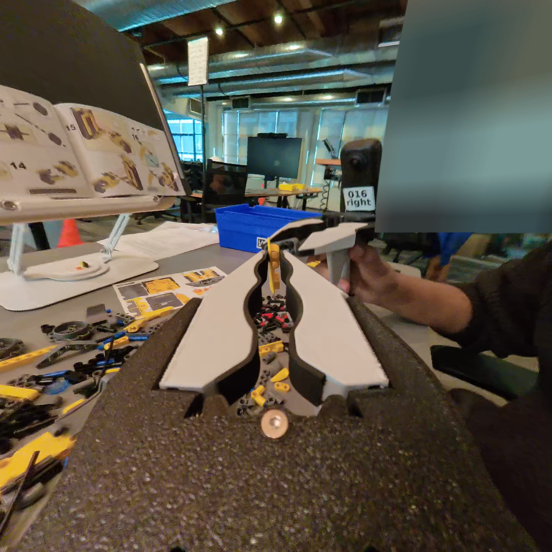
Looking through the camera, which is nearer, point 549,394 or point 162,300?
point 549,394

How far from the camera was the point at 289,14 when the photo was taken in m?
3.476

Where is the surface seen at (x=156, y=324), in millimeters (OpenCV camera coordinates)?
(-156, 63, 302)

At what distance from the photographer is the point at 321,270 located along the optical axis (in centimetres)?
29.5

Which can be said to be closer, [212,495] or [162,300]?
[212,495]

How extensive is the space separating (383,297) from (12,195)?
0.486 metres

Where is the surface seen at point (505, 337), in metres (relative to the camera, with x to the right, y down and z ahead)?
(0.329, 0.087, 0.331)

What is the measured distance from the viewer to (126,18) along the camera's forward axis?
9.577 feet

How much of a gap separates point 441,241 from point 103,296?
232.5 cm

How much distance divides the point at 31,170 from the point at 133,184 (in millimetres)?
120

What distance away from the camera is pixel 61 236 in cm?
190.5

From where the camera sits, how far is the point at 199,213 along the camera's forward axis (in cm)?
232.6

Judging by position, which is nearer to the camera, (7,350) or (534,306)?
(7,350)

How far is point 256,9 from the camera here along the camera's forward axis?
3.557m

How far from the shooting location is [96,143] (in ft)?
1.116

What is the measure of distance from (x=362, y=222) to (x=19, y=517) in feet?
1.117

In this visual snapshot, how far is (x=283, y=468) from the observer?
1.78 inches
